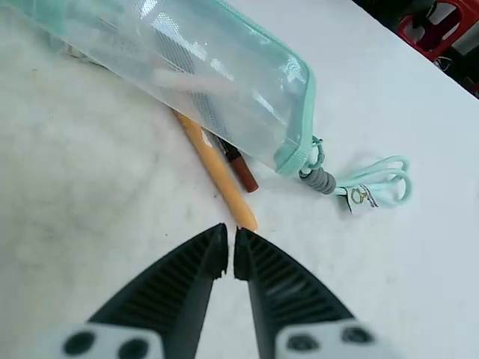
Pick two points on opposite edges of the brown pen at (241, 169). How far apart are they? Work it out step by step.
True size ≈ 4.1 cm
Endpoints: (225, 141), (253, 191)
Size in the image = √((253 − 225)² + (191 − 141)²) = 57 px
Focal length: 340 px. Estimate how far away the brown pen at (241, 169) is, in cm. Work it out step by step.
Distance = focal length × true size ÷ size in the image = 340 × 4.1 ÷ 57 = 24.5 cm
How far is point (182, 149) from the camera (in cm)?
23.4
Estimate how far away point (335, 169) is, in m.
0.295
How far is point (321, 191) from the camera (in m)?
0.267
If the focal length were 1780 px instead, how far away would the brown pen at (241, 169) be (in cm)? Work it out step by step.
Distance = focal length × true size ÷ size in the image = 1780 × 4.1 ÷ 57 = 128.0 cm
